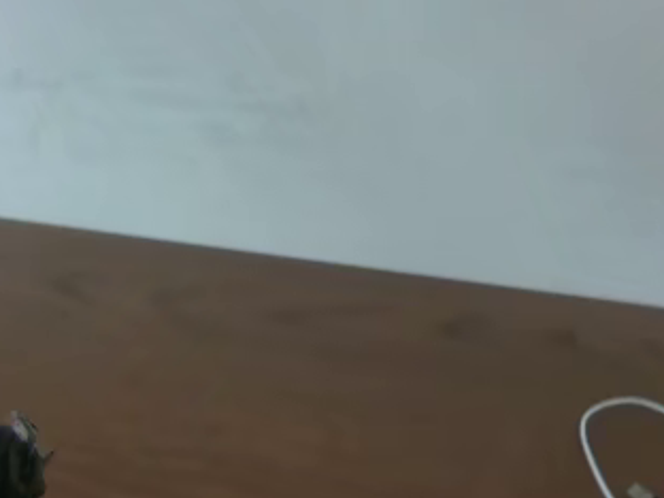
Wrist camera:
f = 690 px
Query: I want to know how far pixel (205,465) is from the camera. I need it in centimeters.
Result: 41.0
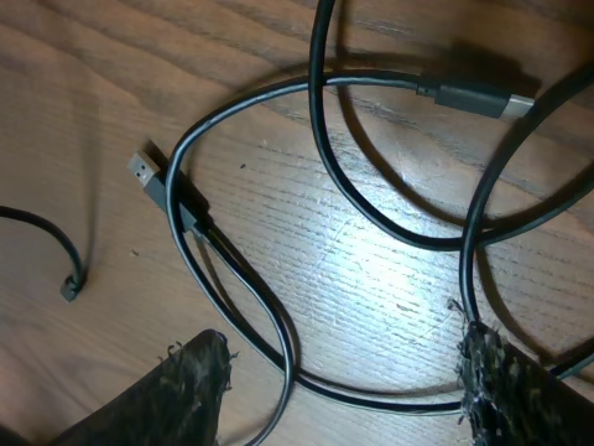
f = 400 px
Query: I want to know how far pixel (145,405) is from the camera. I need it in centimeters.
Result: 6.7
